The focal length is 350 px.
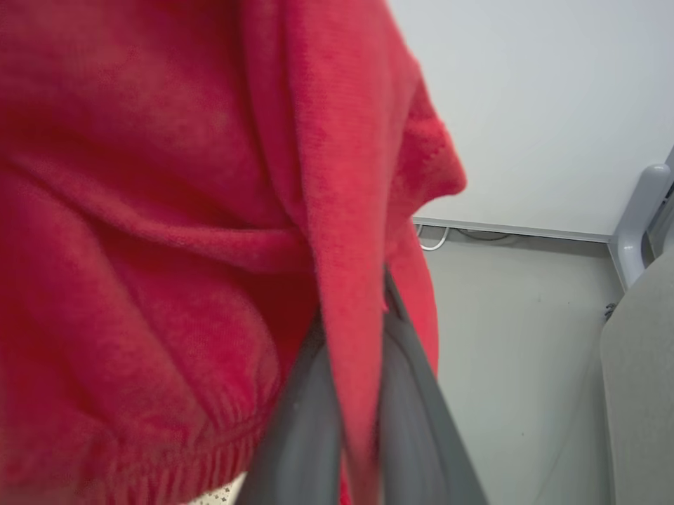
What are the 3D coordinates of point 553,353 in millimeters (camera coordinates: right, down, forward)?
(373, 176, 560)

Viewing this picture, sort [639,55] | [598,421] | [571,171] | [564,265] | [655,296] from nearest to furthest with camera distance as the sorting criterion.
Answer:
[655,296] → [639,55] → [598,421] → [571,171] → [564,265]

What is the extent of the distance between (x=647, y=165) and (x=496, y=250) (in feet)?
1.031

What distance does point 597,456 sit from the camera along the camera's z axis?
0.445 m

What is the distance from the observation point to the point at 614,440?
34.1 centimetres

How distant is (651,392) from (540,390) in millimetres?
248

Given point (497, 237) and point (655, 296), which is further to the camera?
point (497, 237)

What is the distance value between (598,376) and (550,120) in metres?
0.427

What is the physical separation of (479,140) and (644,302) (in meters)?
0.359

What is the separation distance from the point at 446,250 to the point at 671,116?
0.452 meters

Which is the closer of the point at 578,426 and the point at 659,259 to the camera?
the point at 659,259

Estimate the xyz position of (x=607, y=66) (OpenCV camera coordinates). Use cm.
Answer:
(38.5, -26.7, 44.4)

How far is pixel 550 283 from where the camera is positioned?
664 mm

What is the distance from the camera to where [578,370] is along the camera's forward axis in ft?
1.747

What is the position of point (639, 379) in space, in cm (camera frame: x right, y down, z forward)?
(30.9, 13.1, 31.9)

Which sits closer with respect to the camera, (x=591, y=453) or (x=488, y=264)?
(x=591, y=453)

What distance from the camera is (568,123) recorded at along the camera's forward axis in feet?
1.680

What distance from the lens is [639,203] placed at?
55.4 cm

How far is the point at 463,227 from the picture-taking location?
72.7 centimetres

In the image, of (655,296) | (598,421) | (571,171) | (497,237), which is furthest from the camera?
(497,237)

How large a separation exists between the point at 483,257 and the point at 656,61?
1.443ft

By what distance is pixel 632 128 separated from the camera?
1.587 ft

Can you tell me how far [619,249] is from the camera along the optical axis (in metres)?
0.601
